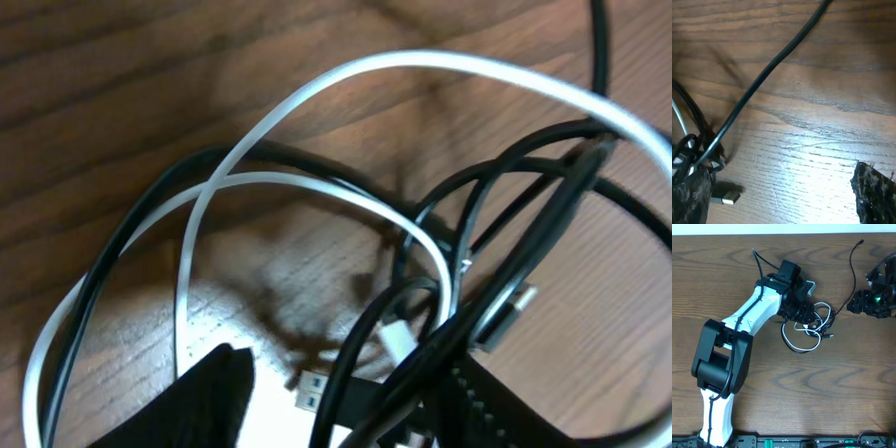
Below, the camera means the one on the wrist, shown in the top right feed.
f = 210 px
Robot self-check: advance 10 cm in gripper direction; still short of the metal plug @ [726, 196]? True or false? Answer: false
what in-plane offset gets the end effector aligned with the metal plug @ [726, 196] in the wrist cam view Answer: left 4.7 cm / down 8.0 cm
